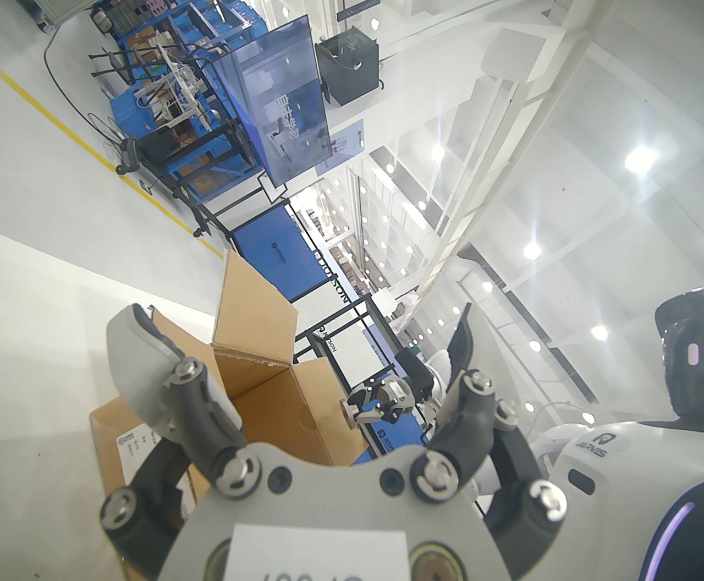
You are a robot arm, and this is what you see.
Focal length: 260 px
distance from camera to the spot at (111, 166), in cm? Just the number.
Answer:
187
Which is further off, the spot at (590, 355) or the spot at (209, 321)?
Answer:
spot at (590, 355)
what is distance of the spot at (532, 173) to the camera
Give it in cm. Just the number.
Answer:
409
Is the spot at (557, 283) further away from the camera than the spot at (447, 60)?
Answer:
Yes
